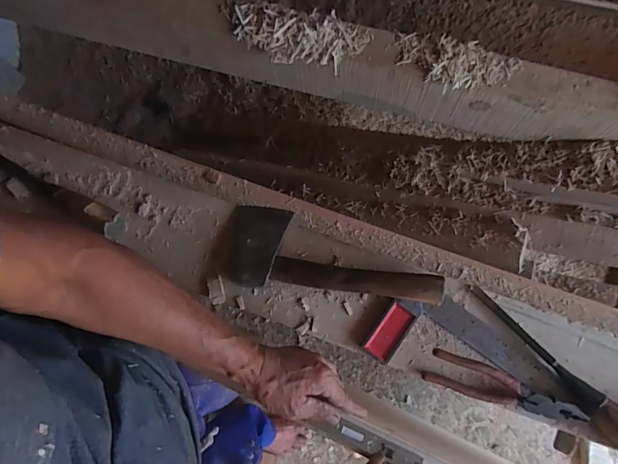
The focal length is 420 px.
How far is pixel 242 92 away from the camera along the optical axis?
1234 mm

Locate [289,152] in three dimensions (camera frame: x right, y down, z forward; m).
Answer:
(-0.049, -0.198, 1.040)

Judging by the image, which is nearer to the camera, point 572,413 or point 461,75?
point 572,413

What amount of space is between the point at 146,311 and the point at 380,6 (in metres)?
0.876

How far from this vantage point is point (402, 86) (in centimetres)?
65.7

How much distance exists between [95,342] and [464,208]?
0.639 m

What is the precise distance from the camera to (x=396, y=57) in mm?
628

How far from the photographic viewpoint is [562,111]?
0.614m

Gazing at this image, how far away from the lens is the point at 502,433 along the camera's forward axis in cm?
115.5

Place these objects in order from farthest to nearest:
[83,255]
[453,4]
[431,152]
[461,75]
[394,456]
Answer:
[453,4] → [431,152] → [461,75] → [394,456] → [83,255]

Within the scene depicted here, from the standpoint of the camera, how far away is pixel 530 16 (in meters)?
0.851

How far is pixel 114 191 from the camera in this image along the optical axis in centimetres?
62.6

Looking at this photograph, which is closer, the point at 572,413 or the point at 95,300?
the point at 95,300

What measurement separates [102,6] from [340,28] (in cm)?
39.8

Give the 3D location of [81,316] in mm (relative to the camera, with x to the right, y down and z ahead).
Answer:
(-198, 74, 362)

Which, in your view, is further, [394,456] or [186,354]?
[394,456]

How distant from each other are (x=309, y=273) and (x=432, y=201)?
36.3 cm

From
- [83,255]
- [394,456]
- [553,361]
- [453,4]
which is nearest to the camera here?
[83,255]

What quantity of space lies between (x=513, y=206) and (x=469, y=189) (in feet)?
0.267

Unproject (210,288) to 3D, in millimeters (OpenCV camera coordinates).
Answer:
(-137, 78, 580)

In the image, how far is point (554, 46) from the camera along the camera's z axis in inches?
35.63

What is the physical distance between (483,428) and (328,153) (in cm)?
87.8

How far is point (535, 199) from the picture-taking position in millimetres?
722
